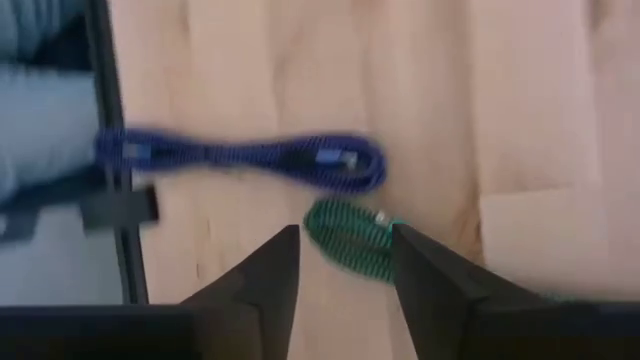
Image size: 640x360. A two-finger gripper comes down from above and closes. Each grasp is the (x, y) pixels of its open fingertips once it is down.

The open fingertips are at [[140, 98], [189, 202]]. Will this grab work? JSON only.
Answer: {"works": true}

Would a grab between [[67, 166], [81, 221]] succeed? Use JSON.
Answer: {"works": false, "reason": "slips"}

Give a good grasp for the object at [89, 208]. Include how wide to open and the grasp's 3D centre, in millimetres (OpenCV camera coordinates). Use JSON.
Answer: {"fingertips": [[185, 110], [208, 193]], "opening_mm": 48, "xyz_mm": [-66, -17, 179]}

